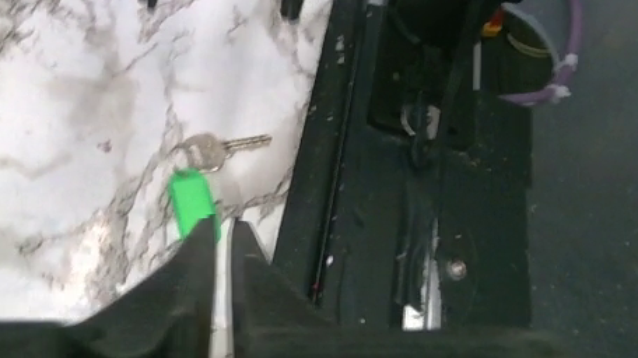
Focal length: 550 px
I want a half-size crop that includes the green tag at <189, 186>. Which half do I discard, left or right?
Right.

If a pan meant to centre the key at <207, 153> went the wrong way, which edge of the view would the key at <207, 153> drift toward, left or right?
Left.

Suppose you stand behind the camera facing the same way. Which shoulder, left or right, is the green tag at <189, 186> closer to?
Left.

